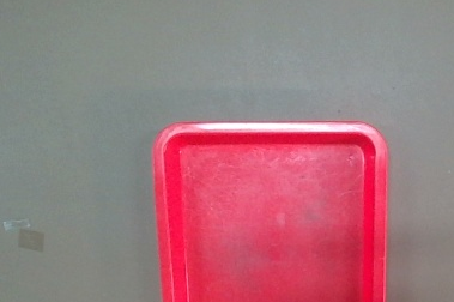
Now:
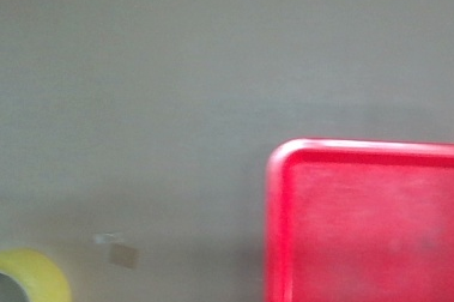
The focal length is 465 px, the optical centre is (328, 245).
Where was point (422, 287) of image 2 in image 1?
[310, 256]
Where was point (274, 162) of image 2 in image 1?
[160, 146]
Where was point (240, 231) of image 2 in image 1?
[136, 212]
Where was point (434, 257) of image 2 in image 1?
[318, 228]
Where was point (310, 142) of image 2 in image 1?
[192, 126]
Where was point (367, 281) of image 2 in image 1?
[258, 253]
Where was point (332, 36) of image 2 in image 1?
[206, 26]
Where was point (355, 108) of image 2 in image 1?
[233, 92]
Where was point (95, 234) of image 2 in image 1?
[3, 221]
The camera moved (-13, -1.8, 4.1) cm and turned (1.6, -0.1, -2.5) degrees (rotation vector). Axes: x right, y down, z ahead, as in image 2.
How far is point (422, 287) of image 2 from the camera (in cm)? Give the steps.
Same point in image 1: (310, 256)
Lens distortion: small
Corrected for the turn = (310, 256) rotated by (-1.6, 0.1, 2.5) degrees = (310, 268)
Parallax in x = 310 - 422 = -112 px
Pixels from centre = 310 - 328 = -18 px
Depth = (focal length × move right - pixels from centre × move ahead) / parallax = (465 × (-13) - (-18) × 4.1) / (-112) = (-6045 - (-73.8)) / (-112) = -5971.2 / (-112) = 53.3 cm
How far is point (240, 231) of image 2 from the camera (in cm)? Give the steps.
Same point in image 1: (136, 212)
Lens distortion: small
Corrected for the turn = (136, 212) rotated by (-1.6, 0.1, 2.5) degrees = (139, 217)
Parallax in x = 139 - 240 = -101 px
Pixels from centre = 139 - 328 = -189 px
Depth = (focal length × move right - pixels from centre × move ahead) / parallax = (465 × (-13) - (-189) × 4.1) / (-101) = (-6045 - (-774.9)) / (-101) = -5270.1 / (-101) = 52.2 cm
